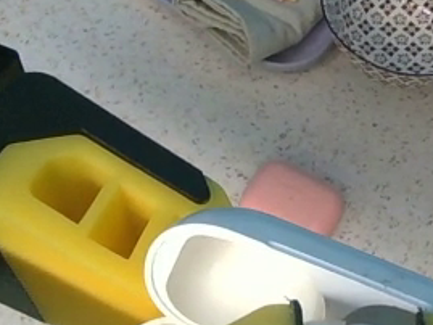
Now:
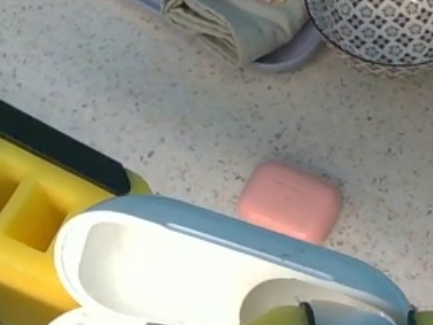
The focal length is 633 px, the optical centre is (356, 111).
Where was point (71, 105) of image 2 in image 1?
hidden
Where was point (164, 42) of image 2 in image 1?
[172, 33]
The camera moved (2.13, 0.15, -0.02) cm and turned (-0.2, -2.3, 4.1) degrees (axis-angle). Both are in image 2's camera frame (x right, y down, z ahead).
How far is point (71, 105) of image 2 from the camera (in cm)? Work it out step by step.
In image 1: hidden, so can't triangulate
Estimated depth ~ 43.8 cm
